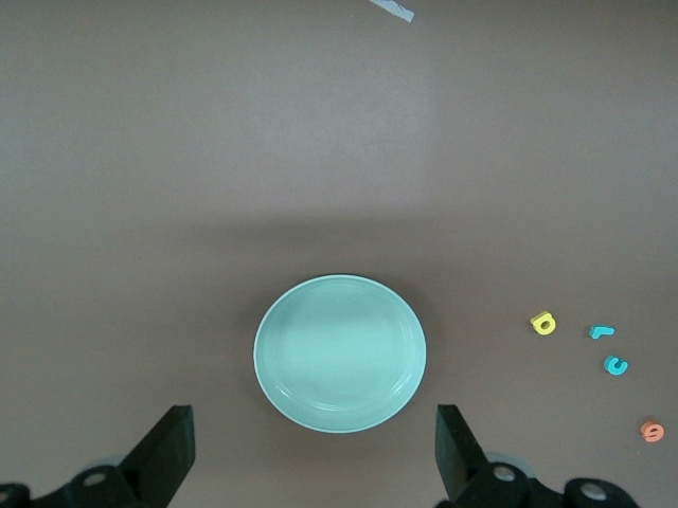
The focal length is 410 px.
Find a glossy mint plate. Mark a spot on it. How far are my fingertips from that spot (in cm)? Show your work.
Where the fingertips would meet: pixel (316, 413), depth: about 16.4 cm
Glossy mint plate: pixel (340, 344), depth: about 49.0 cm
Forward = object depth - fingertip depth = 49.0 - 16.4 = 32.6 cm
Right of the fingertips: about 0.8 cm
Down from the fingertips: about 4.0 cm
Distance = sqrt(forward^2 + right^2 + down^2) = sqrt(32.6^2 + 0.8^2 + 4.0^2) = 32.9 cm
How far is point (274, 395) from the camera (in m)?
0.483
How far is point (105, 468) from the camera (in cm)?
10.8
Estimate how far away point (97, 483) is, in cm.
10.1
